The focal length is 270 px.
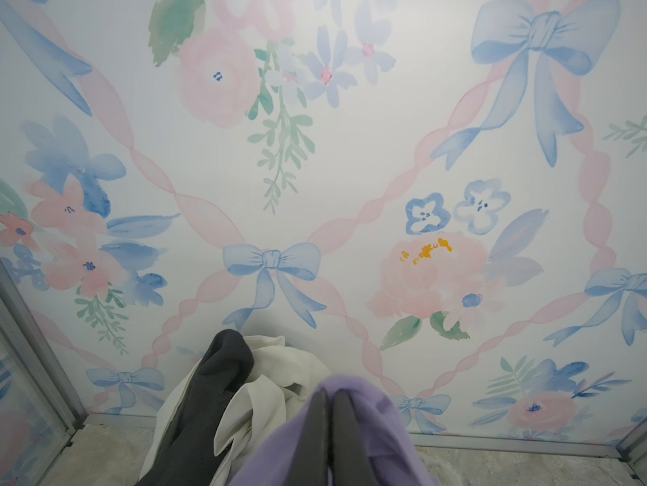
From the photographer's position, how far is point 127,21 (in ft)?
0.939

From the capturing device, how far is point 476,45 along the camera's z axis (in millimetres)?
286

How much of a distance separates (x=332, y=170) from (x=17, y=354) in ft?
1.882

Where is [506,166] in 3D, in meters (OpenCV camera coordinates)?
(0.231, -0.089, 0.339)

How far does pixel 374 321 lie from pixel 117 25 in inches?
18.67

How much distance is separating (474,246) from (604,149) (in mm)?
179

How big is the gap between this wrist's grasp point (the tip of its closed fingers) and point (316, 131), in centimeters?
29.3

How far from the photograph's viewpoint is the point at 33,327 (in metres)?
0.454

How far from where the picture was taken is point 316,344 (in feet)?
1.570

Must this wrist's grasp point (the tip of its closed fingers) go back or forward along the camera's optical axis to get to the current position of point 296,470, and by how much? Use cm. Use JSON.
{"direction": "back", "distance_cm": 3.2}

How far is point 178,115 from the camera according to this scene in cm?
32.2

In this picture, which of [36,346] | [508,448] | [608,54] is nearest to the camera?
[608,54]

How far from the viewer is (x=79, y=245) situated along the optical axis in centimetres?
39.6

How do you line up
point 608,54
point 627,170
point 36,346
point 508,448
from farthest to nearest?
1. point 508,448
2. point 36,346
3. point 627,170
4. point 608,54

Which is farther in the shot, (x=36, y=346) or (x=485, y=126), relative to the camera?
(x=36, y=346)

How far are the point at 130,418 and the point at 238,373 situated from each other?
0.373m

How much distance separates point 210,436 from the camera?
0.304m

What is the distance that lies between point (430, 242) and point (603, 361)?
0.427 meters

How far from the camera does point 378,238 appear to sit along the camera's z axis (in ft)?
1.267

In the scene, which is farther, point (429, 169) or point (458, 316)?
point (458, 316)

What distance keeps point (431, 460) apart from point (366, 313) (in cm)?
33.9

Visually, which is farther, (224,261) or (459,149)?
(224,261)

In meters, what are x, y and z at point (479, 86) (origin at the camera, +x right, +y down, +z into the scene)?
(0.174, -0.163, 0.302)

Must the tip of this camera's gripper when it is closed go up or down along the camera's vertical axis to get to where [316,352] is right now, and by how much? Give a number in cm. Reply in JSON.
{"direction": "down", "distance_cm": 13.1}

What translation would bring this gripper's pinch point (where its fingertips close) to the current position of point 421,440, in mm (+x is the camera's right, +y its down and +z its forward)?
(209, 341, 474)

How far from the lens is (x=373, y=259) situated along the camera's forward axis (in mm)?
401

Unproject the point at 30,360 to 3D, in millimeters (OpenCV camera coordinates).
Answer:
(-486, 183, 459)
